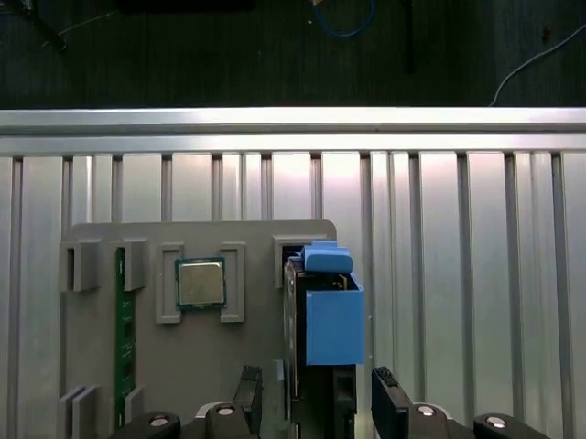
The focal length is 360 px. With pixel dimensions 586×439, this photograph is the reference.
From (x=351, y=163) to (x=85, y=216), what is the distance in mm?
212

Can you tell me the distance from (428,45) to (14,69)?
1283mm

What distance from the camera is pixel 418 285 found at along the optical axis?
0.941 feet

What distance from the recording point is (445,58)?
1.134 metres

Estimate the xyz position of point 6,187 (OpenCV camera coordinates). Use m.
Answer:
(-0.224, -0.028, 0.280)

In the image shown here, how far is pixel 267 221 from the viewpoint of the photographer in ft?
0.913

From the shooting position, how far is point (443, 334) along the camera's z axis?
11.21 inches

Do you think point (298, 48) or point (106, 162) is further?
point (298, 48)

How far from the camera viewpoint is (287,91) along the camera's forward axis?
1.107 m

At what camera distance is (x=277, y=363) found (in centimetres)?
27.3

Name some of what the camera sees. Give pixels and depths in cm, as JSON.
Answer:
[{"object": "disk", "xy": [332, 325], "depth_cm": 12.7}]

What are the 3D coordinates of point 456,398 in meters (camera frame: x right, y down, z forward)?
(0.128, 0.138, 0.282)

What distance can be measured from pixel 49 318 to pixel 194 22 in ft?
3.584

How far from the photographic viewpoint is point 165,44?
110.4 cm

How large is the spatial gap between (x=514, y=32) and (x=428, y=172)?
1192mm

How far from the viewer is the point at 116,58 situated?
109.8 cm

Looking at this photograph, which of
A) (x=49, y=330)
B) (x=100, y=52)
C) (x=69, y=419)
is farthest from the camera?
(x=100, y=52)

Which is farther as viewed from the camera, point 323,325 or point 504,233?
point 504,233
